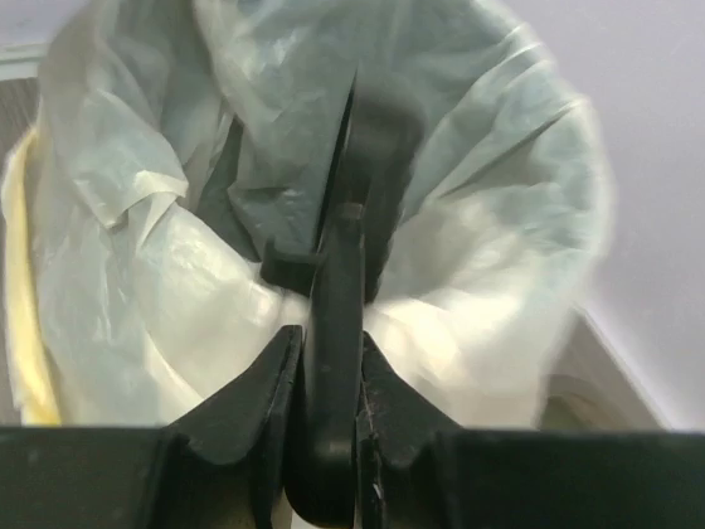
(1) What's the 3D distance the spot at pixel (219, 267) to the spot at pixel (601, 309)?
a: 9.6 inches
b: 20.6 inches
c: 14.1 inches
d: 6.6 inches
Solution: b
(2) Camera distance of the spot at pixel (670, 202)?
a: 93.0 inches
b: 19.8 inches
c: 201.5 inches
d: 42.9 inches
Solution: b
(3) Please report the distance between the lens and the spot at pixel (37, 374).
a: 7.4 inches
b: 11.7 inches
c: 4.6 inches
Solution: a
